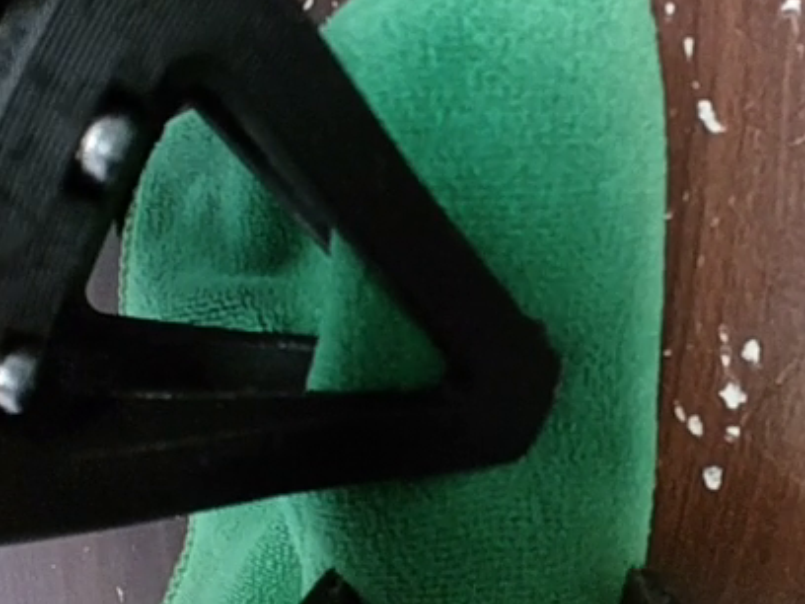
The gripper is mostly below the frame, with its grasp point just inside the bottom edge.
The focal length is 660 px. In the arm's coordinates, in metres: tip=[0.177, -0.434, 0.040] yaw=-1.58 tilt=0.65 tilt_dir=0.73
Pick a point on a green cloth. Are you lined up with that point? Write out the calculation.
Green cloth: at (502, 58)
Going straight down, the gripper lands at: (489, 601)
Error right in the image ~ 0.003 m
Error up in the image ~ 0.081 m
Image right, in the arm's axes = (cos(yaw), sin(yaw)) = (cos(-1.58), sin(-1.58)) = (-0.009, -1.000)
Image up, in the arm's axes = (-sin(yaw), cos(yaw)) = (1.000, -0.009)
Move = error right * image right + error up * image up = 0.003 * (-0.009, -1.000) + 0.081 * (1.000, -0.009) = (0.081, -0.004) m
Target = tip + move = (0.177, -0.434) + (0.081, -0.004) = (0.258, -0.438) m
Length of the move = sqrt(0.081**2 + (-0.004)**2) = 0.081 m
Lined up (within 0.02 m)? 0.081 >= 0.02, so no
